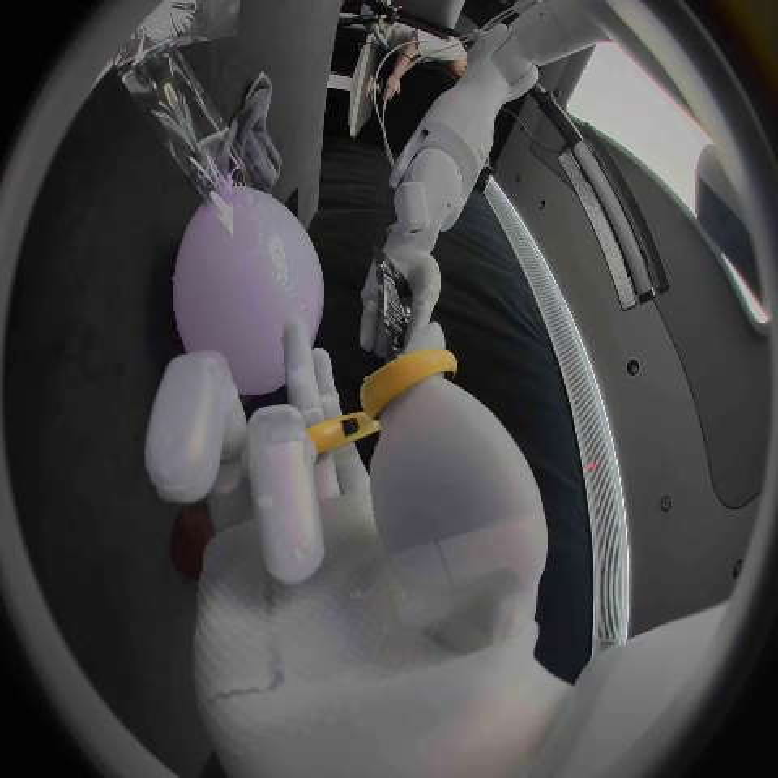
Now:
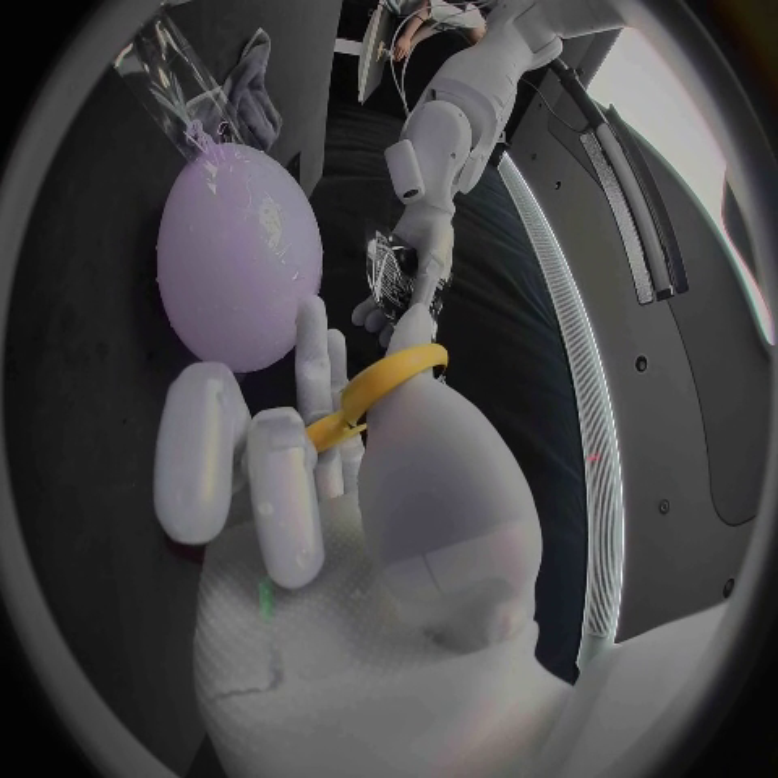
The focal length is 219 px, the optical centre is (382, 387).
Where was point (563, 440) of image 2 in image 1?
[560, 451]
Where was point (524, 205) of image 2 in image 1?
[511, 226]
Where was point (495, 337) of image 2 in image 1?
[488, 358]
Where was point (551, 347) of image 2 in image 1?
[544, 362]
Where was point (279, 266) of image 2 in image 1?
[287, 299]
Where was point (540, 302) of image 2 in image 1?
[531, 319]
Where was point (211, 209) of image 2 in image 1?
[226, 247]
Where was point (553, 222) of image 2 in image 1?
[539, 240]
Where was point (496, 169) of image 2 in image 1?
[483, 193]
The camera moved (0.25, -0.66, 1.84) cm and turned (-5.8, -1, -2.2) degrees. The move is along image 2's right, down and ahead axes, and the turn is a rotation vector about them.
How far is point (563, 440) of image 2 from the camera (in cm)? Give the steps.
Same point in image 1: (560, 451)
Lens distortion: too large to triangulate
Depth ≈ 99.4 cm
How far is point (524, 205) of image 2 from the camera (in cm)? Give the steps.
Same point in image 1: (511, 226)
Lens distortion: too large to triangulate
Depth ≈ 157.5 cm
